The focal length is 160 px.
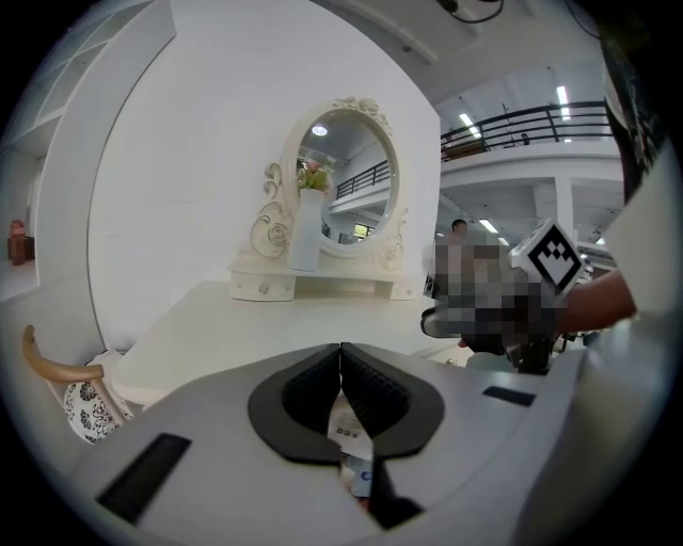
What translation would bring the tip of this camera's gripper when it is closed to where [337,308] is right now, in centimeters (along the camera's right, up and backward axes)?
(-1.5, -6.2, -35.3)

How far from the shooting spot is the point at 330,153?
549mm

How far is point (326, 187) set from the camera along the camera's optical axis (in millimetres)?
443

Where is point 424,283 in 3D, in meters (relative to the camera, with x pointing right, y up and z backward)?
(0.517, -0.085, -0.921)

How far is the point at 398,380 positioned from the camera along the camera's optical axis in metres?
0.06

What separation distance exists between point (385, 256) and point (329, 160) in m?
0.47

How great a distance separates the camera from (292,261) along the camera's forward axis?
0.46m

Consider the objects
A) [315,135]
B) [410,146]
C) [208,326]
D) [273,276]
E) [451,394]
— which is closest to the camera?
[451,394]

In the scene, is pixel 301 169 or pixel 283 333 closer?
pixel 283 333

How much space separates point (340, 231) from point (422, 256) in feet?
1.74

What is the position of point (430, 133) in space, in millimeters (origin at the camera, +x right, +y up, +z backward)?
(588, 885, -777)

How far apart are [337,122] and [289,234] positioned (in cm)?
51.5

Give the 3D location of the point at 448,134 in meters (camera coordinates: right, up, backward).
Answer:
(2.265, 2.818, -2.377)

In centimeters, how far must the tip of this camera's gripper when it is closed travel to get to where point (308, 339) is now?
20.6

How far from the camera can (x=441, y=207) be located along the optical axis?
12.246 feet

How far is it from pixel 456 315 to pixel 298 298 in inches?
16.65

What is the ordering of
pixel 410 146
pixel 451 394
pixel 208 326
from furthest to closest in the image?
pixel 410 146 → pixel 208 326 → pixel 451 394

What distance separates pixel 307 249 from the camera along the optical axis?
0.46m

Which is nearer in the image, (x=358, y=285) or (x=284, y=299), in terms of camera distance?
(x=284, y=299)

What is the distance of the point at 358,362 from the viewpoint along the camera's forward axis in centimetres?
8.4

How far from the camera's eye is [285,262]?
1.668ft

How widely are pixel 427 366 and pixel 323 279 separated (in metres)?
0.52

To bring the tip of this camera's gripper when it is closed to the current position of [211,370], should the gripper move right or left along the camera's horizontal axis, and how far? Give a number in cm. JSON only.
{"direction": "left", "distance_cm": 17.6}

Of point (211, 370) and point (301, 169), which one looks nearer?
point (211, 370)

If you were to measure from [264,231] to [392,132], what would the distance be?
730mm

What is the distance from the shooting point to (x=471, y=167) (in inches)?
77.47

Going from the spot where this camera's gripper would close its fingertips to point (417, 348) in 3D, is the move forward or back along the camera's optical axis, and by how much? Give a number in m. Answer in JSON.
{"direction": "forward", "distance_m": 0.203}
